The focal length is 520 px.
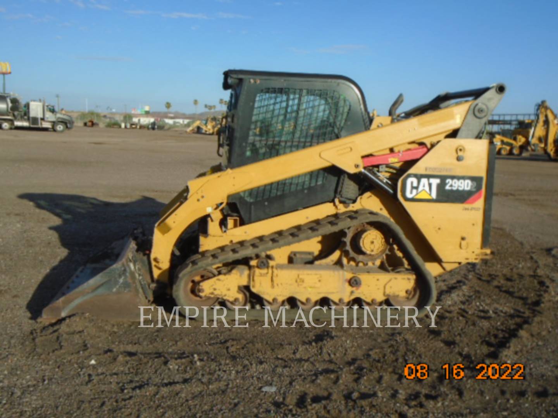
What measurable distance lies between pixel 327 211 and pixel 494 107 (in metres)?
2.01

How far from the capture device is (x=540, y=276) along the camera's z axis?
7.07 m

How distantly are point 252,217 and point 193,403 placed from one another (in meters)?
2.16

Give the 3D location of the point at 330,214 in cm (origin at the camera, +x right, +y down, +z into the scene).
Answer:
(54, 6, 543)

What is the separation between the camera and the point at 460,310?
5789 mm

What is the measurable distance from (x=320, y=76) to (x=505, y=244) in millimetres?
5301

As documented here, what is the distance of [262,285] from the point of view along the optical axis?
516cm

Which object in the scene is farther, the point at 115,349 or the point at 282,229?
the point at 282,229

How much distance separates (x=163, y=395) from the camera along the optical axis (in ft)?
12.5

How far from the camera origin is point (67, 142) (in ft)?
91.6

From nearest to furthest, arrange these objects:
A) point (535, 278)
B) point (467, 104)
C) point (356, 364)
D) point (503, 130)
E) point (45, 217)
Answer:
point (356, 364) < point (467, 104) < point (535, 278) < point (45, 217) < point (503, 130)

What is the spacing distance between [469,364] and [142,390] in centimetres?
273

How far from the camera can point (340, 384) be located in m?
4.07

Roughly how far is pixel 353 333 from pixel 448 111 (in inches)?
94.8

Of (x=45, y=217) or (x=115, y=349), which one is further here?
(x=45, y=217)

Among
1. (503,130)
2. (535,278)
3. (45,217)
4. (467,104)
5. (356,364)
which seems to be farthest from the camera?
(503,130)

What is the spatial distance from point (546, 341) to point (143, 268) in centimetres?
408

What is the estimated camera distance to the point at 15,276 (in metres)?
6.32

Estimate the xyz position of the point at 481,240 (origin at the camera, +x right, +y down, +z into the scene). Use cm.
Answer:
(208, 32, 534)

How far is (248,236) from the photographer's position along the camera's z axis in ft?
17.6

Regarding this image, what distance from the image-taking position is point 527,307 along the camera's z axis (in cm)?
592

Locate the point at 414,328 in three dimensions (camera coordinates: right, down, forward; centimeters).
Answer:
(138, 121, 527)

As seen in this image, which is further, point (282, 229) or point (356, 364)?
point (282, 229)
